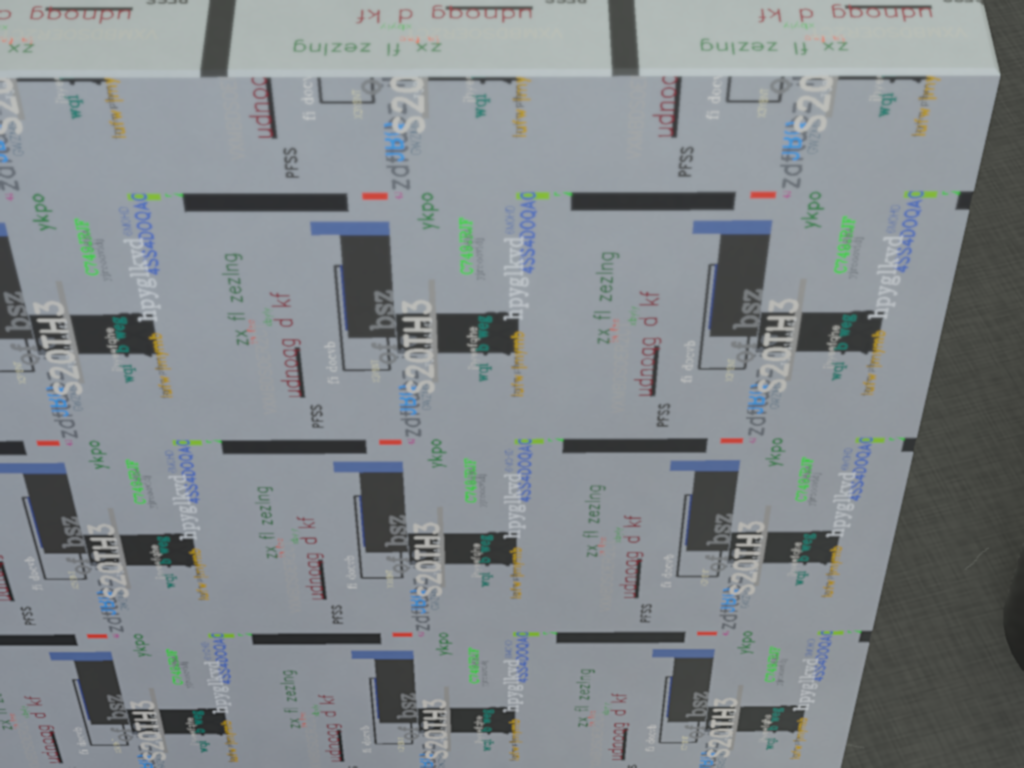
Between the point at 3,707 and the point at 241,212, what's closest to the camera?
=> the point at 241,212
How far is the point at 180,73 from where the picture was taken? Give it in millimeters.
=> 324 millimeters
Which is nearer to us in this shot, the point at 661,12 or the point at 231,625?
=> the point at 661,12
depth check: the point at 558,360 vs the point at 540,686, which is farther
=> the point at 540,686
How long would a straight line from the point at 558,360 to the point at 241,212 be? Give it in millimeters.
=> 63 millimeters
